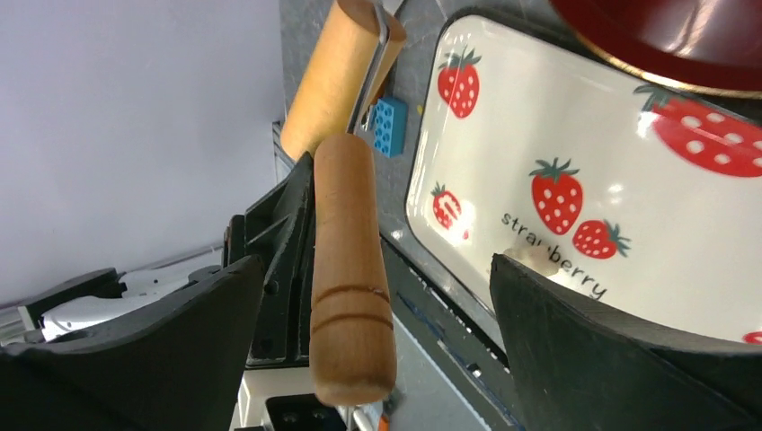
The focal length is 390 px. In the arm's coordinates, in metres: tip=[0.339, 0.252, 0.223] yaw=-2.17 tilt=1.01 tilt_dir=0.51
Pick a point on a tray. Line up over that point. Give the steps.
Tray: pixel (586, 174)
Spot straight below the gripper: (376, 261)
Offset right in the image ≈ -0.031 m, ignoring height (the point only appears right of the landing spot because of the viewpoint)
Offset up in the image ≈ -0.026 m, ignoring height (the point only appears above the landing spot because of the viewpoint)
Image right, in the arm's axes = (cos(yaw), sin(yaw)) = (cos(-2.17), sin(-2.17)) = (-0.564, -0.826)
Image up, in the arm's axes = (-sin(yaw), cos(yaw)) = (0.826, -0.564)
Move = offset right × image right + offset up × image up = -0.031 × (-0.564, -0.826) + (-0.026) × (0.826, -0.564) = (-0.004, 0.040) m
Target = tip + move = (0.339, 0.252) + (-0.004, 0.040) = (0.335, 0.292) m
Distance to move = √((-0.004)² + 0.040²) = 0.040 m
Lined up already (within 0.02 m)? 0.040 ≥ 0.02, so no
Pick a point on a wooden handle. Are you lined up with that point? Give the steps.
Wooden handle: pixel (353, 352)
Spot straight below the gripper: (376, 261)
Offset right in the image ≈ 0.028 m, ignoring height (the point only appears left of the landing spot because of the viewpoint)
Offset up in the image ≈ -0.006 m
Image right, in the arm's axes = (cos(yaw), sin(yaw)) = (cos(-2.17), sin(-2.17)) = (-0.564, -0.826)
Image up, in the arm's axes = (-sin(yaw), cos(yaw)) = (0.826, -0.564)
Move = offset right × image right + offset up × image up = 0.028 × (-0.564, -0.826) + (-0.006) × (0.826, -0.564) = (-0.021, -0.020) m
Target = tip + move = (0.339, 0.252) + (-0.021, -0.020) = (0.318, 0.232) m
Distance to move = √((-0.021)² + (-0.020)²) = 0.029 m
Lined up (within 0.02 m)? 0.029 ≥ 0.02, so no
